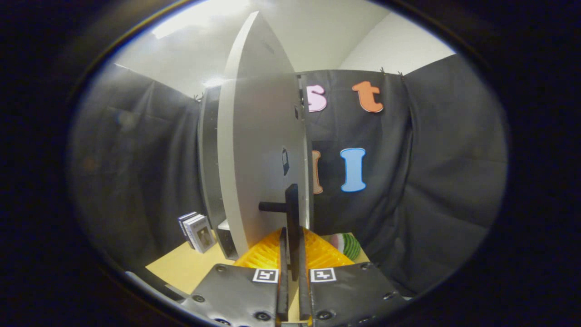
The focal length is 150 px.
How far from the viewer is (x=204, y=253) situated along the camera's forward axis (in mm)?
220

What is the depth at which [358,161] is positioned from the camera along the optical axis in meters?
0.29

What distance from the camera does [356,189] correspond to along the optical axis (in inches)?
11.93

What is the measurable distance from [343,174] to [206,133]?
0.27m

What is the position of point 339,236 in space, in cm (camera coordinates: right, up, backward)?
(8.5, -14.6, -24.5)

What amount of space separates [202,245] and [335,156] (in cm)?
35.6

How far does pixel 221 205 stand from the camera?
180 millimetres

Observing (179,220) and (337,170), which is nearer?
(179,220)

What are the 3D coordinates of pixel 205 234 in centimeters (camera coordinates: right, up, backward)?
(-18.5, -15.4, -24.0)

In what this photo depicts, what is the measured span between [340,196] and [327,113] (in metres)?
0.21

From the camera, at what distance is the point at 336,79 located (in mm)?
273

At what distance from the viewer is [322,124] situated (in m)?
0.30

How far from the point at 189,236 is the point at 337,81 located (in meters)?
0.50

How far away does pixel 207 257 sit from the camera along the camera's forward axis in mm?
207

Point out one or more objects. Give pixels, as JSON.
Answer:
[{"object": "dark bar handle", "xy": [292, 213]}, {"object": "white shoe cabinet door", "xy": [259, 150]}, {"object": "black cloth wall", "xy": [430, 172]}, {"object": "tan table", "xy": [181, 268]}]

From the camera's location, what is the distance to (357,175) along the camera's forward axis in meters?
0.30

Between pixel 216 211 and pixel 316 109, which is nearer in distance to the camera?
pixel 216 211
